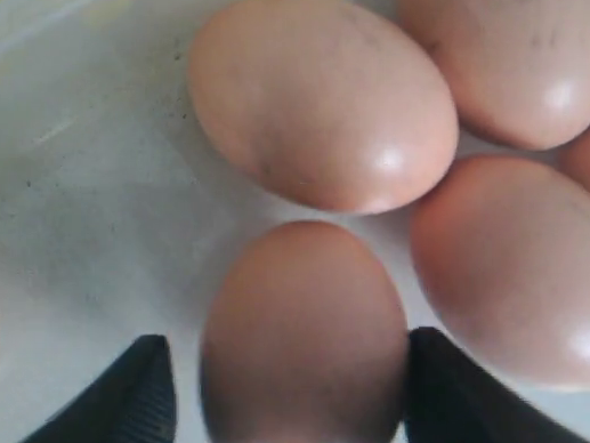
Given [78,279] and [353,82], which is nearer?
[353,82]

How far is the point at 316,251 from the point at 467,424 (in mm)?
39

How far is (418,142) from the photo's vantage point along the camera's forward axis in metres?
0.106

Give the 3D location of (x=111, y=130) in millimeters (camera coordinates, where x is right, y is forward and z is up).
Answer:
(-44, 132, 21)

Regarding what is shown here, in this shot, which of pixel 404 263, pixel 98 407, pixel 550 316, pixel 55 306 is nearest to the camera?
pixel 98 407

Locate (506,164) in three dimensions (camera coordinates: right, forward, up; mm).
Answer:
(46, 124, 12)

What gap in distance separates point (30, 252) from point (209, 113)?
57 mm

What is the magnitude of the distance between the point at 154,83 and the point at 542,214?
0.300 ft

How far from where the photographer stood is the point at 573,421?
0.168 metres

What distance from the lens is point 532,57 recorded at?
0.115 meters

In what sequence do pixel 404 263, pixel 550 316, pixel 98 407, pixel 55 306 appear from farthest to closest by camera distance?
pixel 404 263 > pixel 55 306 > pixel 550 316 > pixel 98 407

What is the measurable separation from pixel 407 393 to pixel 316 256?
0.102 ft

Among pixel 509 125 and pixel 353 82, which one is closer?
pixel 353 82

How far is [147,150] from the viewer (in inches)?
5.29

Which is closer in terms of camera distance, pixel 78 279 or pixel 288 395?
pixel 288 395

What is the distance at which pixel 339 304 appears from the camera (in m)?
0.101

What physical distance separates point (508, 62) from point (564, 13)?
13mm

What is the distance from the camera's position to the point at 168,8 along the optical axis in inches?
4.78

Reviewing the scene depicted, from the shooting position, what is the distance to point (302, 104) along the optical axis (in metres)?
0.100

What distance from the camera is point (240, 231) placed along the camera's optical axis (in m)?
0.141

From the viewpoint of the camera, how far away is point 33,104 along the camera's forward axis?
0.400ft

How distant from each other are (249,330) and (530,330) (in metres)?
0.054

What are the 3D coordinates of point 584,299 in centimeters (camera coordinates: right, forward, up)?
(5.5, 11.0, -1.5)
